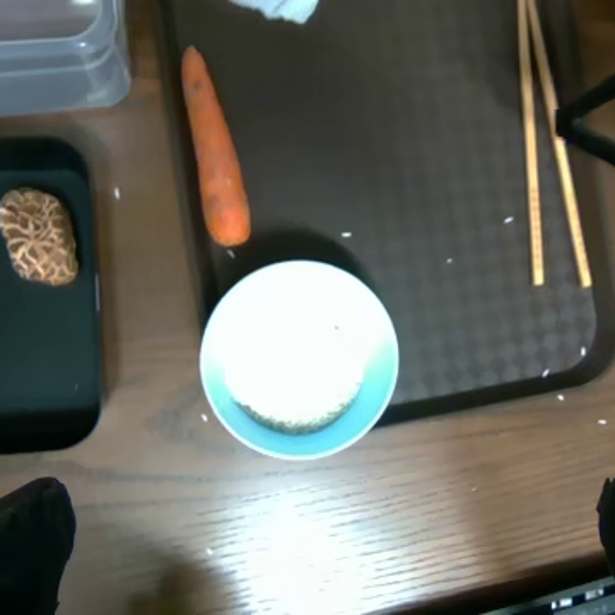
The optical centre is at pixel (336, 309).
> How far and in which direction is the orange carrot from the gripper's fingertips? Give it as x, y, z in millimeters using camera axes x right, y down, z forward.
-76, -121, 259
